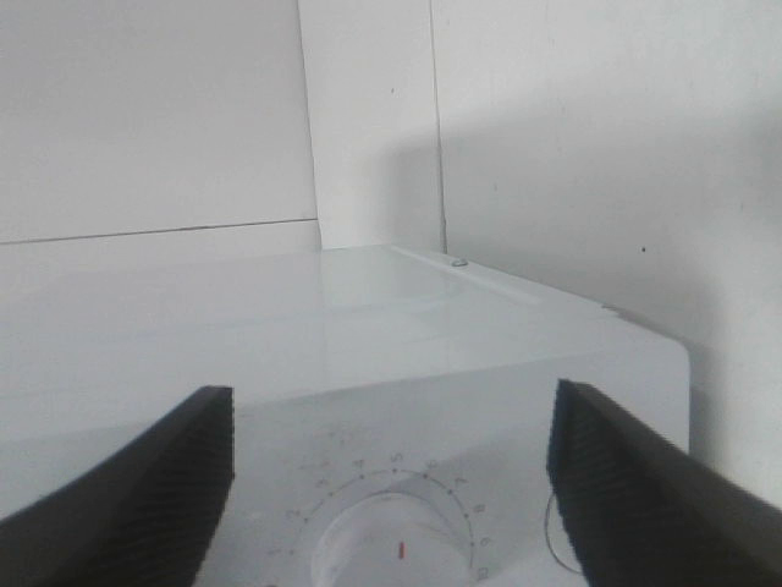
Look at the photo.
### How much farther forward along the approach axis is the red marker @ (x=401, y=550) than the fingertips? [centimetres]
0.6 centimetres or so.

